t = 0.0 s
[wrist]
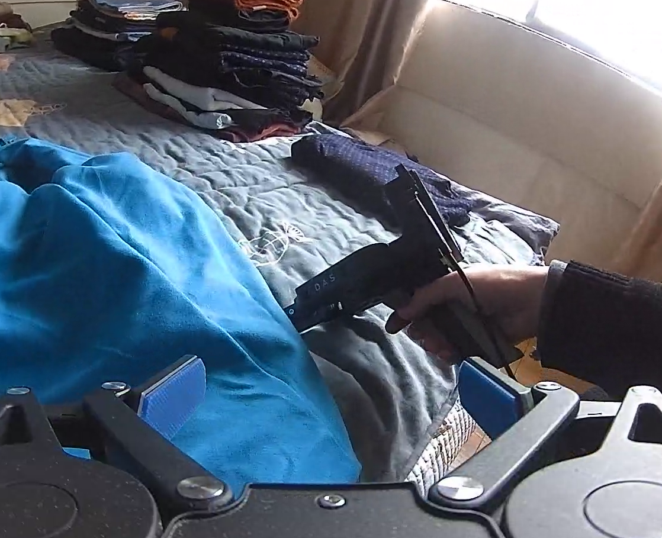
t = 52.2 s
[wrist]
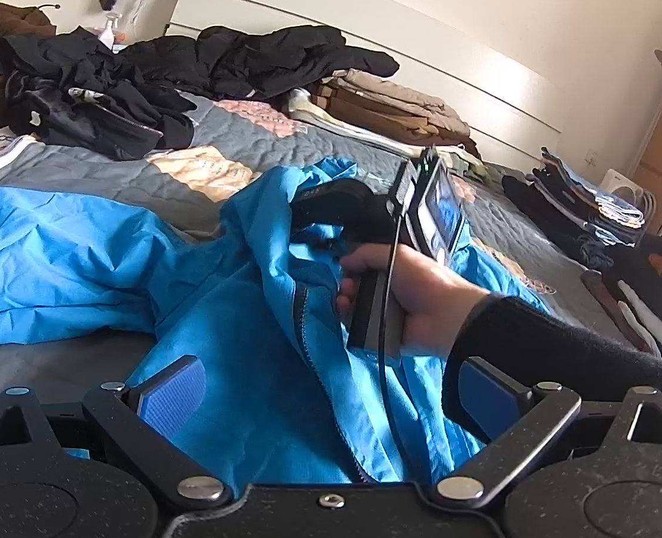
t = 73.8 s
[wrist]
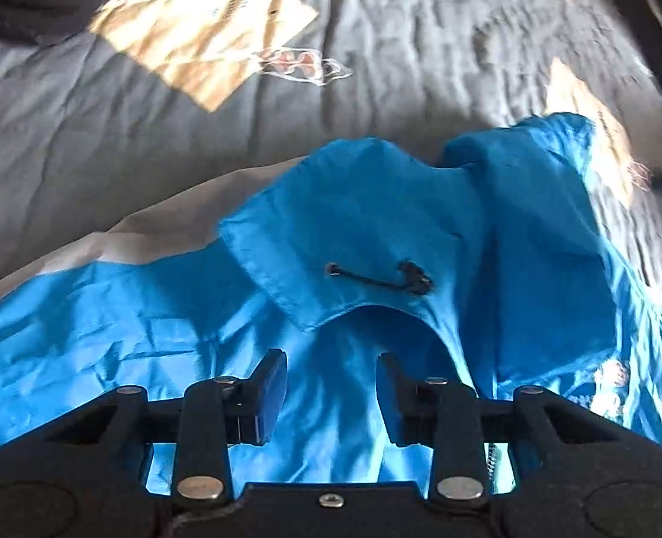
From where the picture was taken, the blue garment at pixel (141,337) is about 23.1 centimeters away.
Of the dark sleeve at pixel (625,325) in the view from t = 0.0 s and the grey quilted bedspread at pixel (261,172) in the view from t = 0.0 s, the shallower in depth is the dark sleeve.
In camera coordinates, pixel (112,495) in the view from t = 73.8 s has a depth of 5.7 centimeters.
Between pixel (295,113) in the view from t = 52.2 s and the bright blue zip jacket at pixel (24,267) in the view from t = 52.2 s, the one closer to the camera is the bright blue zip jacket at pixel (24,267) in the view from t = 52.2 s.
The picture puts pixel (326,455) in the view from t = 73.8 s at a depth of 23.0 centimeters.
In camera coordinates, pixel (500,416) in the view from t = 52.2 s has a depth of 10.7 centimeters.
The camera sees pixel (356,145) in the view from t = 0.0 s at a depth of 79.5 centimeters.
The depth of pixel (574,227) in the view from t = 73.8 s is 25.5 centimeters.
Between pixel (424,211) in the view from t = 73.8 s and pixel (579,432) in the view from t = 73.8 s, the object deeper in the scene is pixel (424,211) in the view from t = 73.8 s.
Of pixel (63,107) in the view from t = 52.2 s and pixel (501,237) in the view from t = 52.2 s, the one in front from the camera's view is pixel (63,107) in the view from t = 52.2 s.
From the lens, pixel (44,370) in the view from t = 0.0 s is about 24.4 centimeters away.
